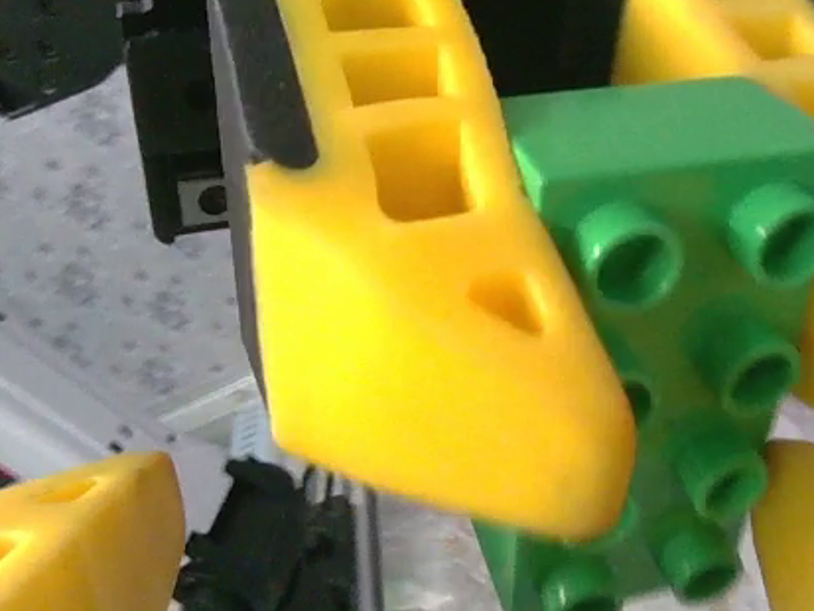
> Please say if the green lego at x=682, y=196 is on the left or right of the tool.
Right, no doubt.
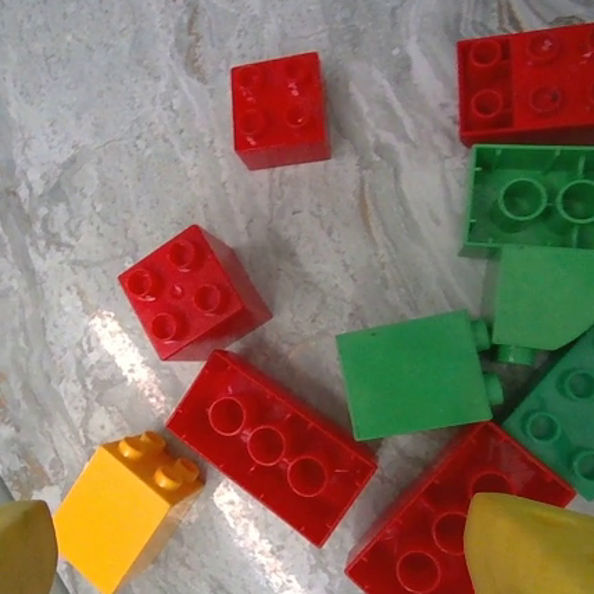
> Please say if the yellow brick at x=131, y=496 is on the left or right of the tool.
Left, no doubt.
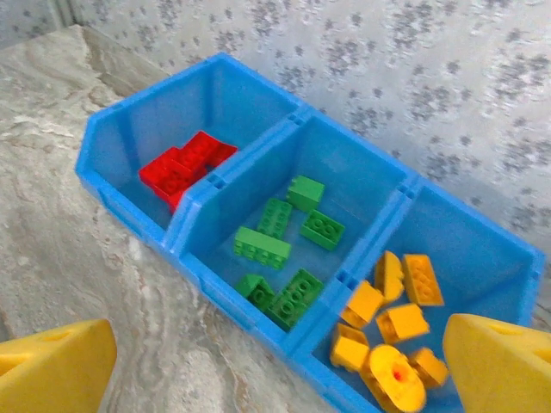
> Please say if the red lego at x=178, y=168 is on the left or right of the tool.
Left, no doubt.
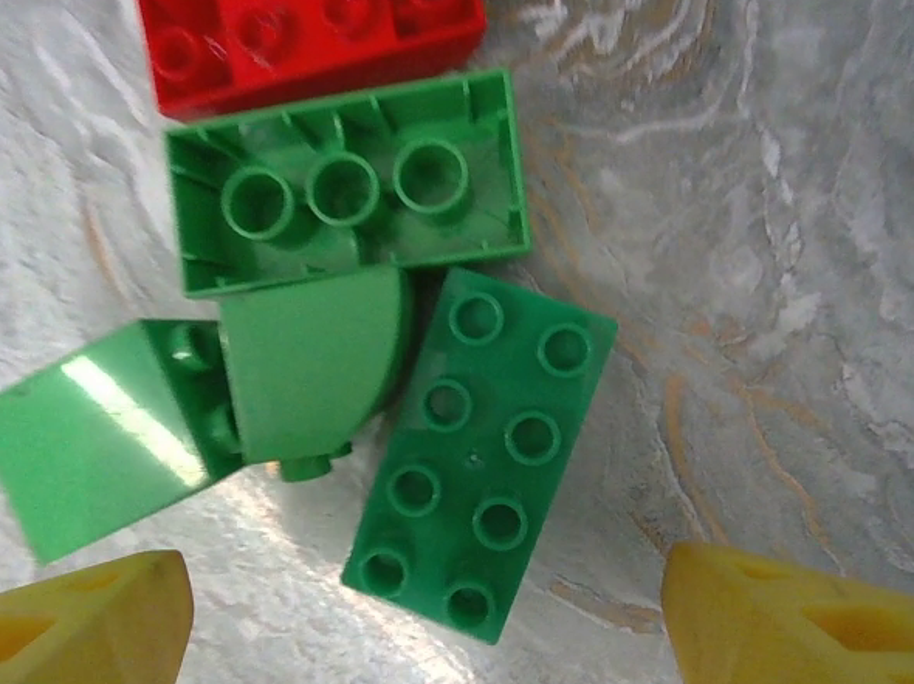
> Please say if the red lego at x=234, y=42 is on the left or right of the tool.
Left, no doubt.
